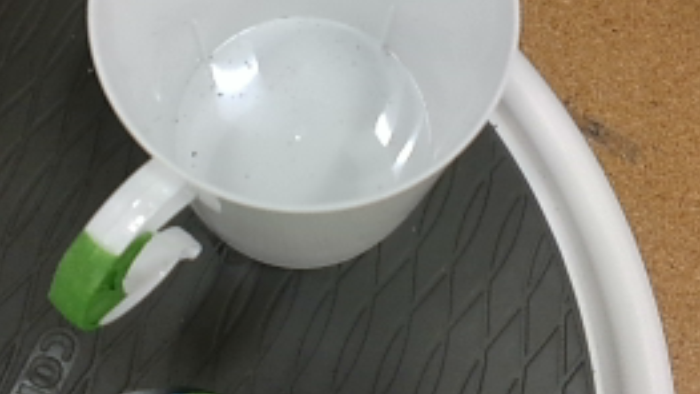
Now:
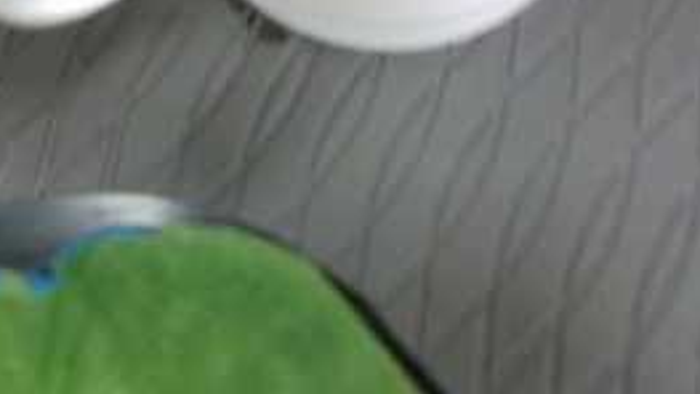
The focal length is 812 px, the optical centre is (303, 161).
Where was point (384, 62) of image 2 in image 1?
[301, 274]
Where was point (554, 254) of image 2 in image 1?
out of view
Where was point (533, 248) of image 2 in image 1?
[389, 392]
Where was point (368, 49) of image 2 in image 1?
[292, 268]
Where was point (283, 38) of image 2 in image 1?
[240, 261]
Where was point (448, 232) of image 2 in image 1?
[340, 383]
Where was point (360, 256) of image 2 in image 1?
out of view
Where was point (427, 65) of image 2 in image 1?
[327, 277]
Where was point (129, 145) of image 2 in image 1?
[148, 335]
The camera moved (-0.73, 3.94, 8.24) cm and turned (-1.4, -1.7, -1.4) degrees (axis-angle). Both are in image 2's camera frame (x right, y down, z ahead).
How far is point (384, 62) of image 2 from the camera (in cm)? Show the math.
Same point in image 1: (301, 274)
Lens distortion: small
Corrected for the turn = (301, 274) rotated by (1.4, 1.7, 1.4) degrees = (323, 254)
Parallax in y = 254 - 62 = 192 px
Pixels from centre = 254 - 161 = 93 px
Depth = (focal length * move down - pixels from centre * move ahead) / parallax = (812 * 3.94 - 93 * 8.24) / 192 = (3199.28 - 766.32) / 192 = 2432.96 / 192 = 12.7 cm
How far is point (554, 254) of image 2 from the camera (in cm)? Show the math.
Same point in image 1: out of view, so can't triangulate
Depth by eye ≈ 11.7 cm
